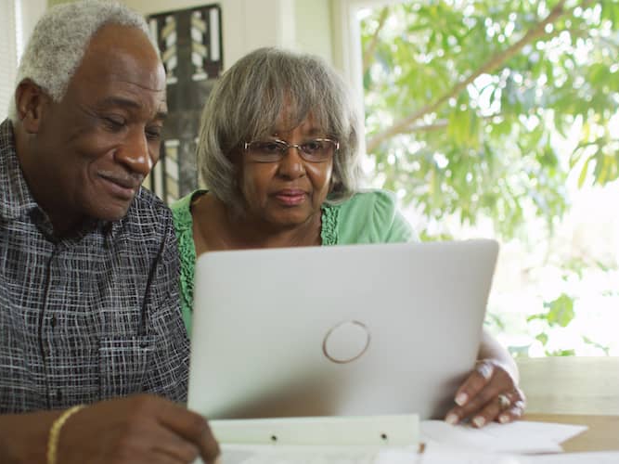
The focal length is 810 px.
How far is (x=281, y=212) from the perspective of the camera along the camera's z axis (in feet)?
5.48

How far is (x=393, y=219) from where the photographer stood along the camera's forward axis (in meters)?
1.80

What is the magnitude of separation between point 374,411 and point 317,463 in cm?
18

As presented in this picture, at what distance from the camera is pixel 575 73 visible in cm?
364

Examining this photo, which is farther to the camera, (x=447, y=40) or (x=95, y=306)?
(x=447, y=40)

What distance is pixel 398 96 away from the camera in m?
4.10

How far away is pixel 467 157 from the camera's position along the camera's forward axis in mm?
3856

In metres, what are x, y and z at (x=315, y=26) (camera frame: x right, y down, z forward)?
(0.02, -0.83, 3.30)

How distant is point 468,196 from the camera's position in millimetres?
3909

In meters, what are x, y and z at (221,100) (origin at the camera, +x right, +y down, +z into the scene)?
(-0.19, -0.28, 1.72)

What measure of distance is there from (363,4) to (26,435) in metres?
2.93

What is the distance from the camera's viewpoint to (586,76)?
362cm

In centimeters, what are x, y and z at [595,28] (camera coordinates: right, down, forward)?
(122, -87, 358)

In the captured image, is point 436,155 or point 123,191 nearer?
point 123,191

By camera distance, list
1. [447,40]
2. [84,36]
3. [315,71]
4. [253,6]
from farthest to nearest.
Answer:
[447,40] → [253,6] → [315,71] → [84,36]

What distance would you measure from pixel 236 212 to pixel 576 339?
255 cm

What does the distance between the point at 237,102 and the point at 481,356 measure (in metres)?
0.73

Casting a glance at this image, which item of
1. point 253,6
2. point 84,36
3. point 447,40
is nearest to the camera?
point 84,36

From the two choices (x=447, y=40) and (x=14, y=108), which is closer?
(x=14, y=108)

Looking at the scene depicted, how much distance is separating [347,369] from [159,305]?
526mm

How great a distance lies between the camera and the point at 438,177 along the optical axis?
3955 mm

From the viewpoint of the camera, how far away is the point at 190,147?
10.5 ft

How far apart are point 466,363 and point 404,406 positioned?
9cm
